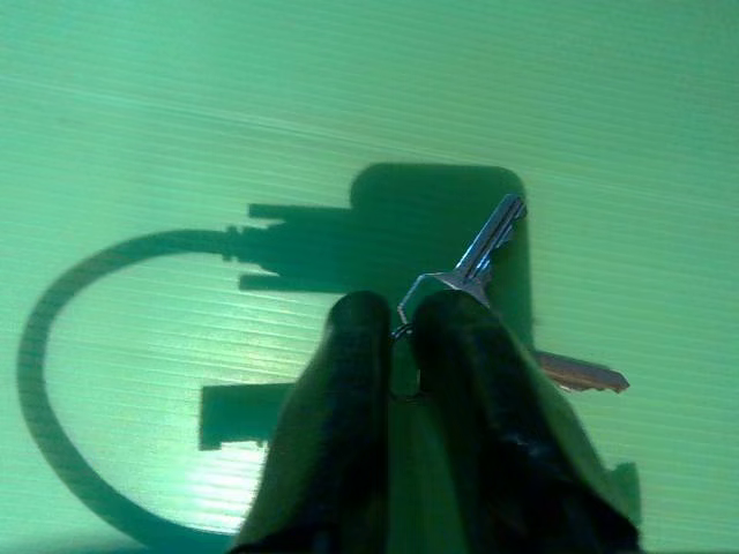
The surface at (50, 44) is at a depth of 12.0 centimetres.
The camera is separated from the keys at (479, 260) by 11.9 centimetres.
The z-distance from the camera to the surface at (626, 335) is 12.1 centimetres.
